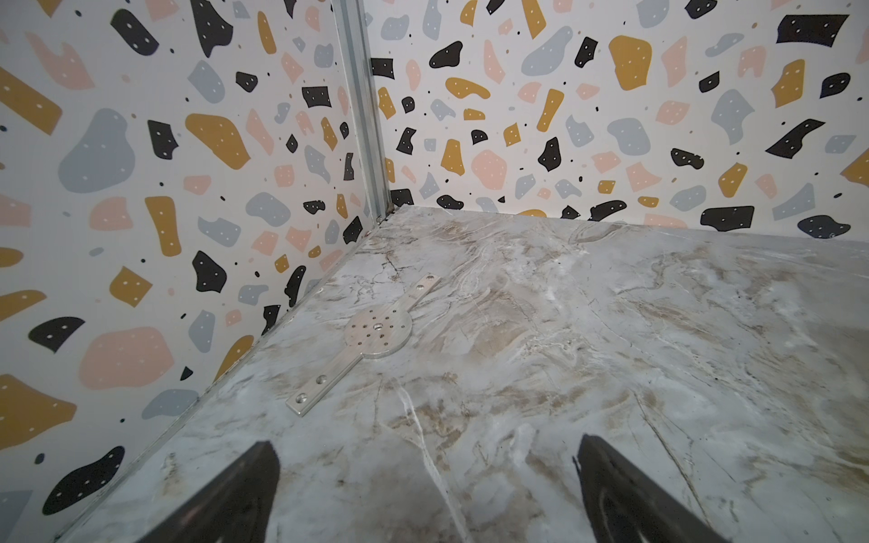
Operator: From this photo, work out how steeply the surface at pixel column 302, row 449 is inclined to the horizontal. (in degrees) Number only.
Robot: 0
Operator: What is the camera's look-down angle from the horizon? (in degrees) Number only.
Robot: 33
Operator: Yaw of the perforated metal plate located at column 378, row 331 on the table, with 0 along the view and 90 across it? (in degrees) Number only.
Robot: 34
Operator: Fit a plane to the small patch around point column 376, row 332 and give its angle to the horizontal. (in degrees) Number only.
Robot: 1
